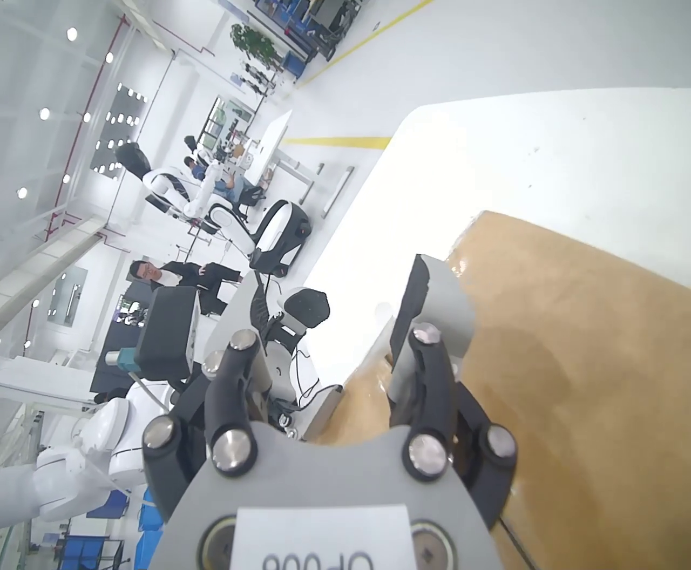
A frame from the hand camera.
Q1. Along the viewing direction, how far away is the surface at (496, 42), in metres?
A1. 1.28 meters

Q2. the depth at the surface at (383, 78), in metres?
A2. 2.20 meters

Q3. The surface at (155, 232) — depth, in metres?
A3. 6.12 meters

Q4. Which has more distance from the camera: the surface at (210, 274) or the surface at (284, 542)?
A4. the surface at (210, 274)

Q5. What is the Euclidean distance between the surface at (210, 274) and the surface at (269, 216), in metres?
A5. 0.81 meters

